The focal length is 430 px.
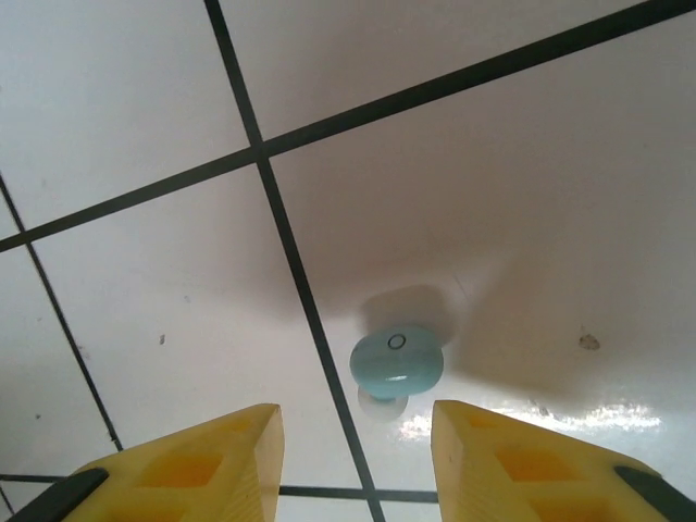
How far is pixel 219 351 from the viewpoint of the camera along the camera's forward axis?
129 mm

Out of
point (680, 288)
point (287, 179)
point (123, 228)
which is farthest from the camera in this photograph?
point (123, 228)

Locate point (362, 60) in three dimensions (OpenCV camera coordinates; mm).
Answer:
(3, -43, 90)

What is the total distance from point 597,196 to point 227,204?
0.085 m

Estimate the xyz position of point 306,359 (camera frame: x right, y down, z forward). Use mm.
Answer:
(-11, 26, 118)

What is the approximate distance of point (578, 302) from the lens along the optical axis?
0.088m

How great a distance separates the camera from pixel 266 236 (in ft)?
0.363

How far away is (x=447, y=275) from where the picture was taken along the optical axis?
0.097 m

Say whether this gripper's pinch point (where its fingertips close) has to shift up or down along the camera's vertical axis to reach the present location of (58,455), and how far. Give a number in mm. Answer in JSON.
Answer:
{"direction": "down", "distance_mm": 46}

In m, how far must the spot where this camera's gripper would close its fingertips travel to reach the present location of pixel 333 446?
0.036

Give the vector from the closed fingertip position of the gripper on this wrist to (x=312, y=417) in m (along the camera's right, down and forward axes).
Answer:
(-0.012, 0.009, 0.030)

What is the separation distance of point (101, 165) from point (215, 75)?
0.048 metres

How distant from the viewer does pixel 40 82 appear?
12.3 centimetres

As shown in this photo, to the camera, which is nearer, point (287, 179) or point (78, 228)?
point (287, 179)

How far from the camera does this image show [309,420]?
124 mm

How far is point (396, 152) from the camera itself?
9.3 cm

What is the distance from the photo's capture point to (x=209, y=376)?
0.437 feet

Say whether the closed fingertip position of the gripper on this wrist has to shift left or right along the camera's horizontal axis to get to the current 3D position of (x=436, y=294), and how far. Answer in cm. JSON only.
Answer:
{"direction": "right", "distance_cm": 1.8}

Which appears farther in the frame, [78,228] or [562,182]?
[78,228]

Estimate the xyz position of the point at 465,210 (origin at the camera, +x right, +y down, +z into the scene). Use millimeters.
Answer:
(25, -12, 91)

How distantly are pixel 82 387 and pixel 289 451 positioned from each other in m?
0.088

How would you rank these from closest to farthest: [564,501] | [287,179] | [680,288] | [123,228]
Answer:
[564,501] → [680,288] → [287,179] → [123,228]

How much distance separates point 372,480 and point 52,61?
0.488 ft

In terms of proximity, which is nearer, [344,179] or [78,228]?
[344,179]

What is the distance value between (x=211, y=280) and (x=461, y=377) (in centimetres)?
7.2

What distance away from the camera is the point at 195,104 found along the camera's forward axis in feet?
0.351

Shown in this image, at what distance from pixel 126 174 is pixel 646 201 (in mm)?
127
